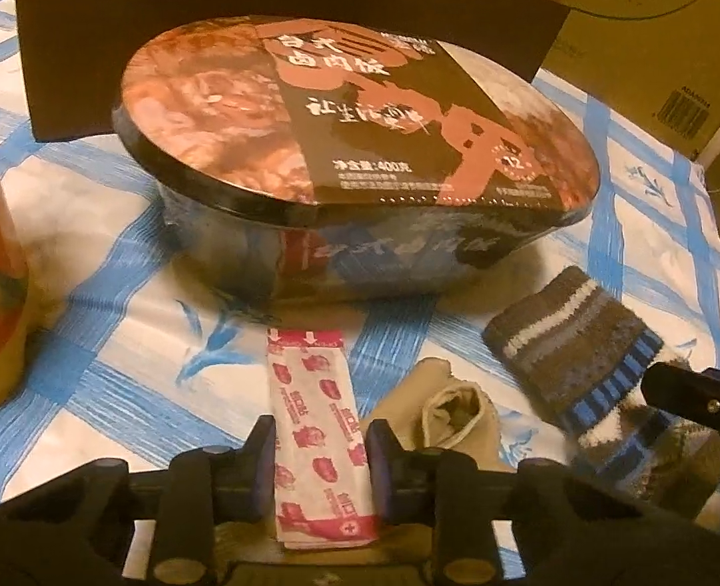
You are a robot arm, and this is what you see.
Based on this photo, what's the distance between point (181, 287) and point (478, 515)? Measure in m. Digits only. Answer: 0.165
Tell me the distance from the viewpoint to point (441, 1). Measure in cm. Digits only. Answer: 25.4
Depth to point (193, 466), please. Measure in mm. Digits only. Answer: 92
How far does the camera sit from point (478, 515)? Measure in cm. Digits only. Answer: 7.6
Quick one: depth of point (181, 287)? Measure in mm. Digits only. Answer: 204
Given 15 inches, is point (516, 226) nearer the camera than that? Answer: yep
